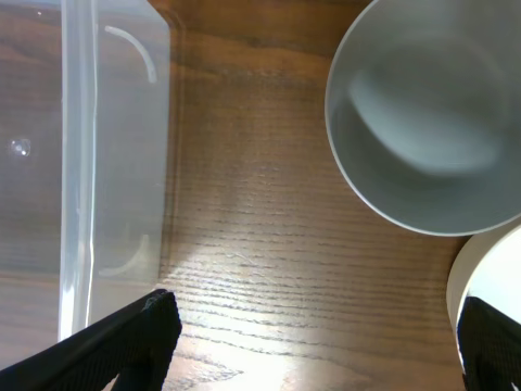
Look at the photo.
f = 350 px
To reach the smooth grey cup at pixel (458, 103), does the container at pixel (70, 58) need to go left or right, judging by the image?
Answer:
right
Which vertical direction in the frame moves the gripper away from the smooth grey cup at pixel (458, 103)?
Answer:
down
